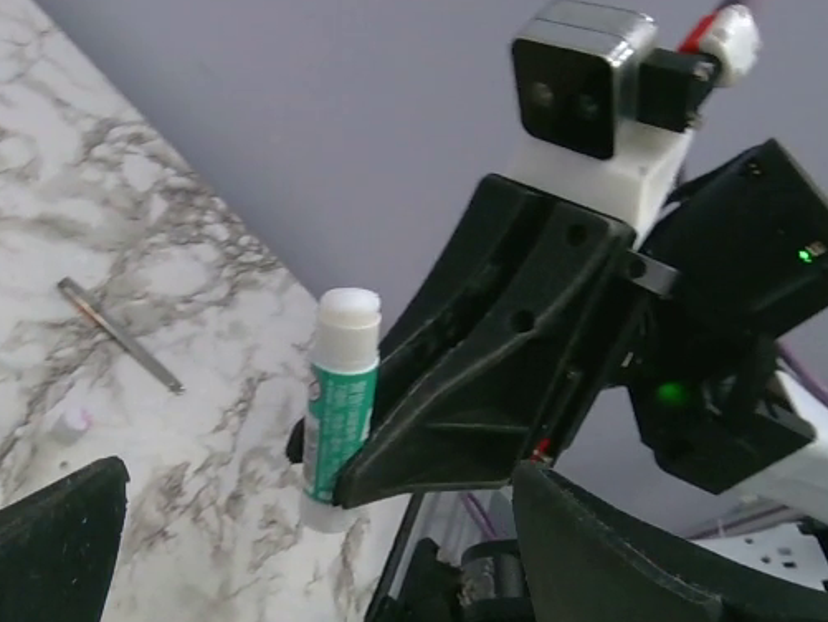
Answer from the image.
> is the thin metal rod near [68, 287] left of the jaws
yes
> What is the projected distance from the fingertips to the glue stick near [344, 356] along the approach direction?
approximately 1.5 in
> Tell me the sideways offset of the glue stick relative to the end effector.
right: 0.2 in
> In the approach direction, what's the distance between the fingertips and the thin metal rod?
approximately 12.6 in
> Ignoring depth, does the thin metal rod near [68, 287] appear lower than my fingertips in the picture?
no
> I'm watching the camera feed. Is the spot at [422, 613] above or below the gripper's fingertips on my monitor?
below
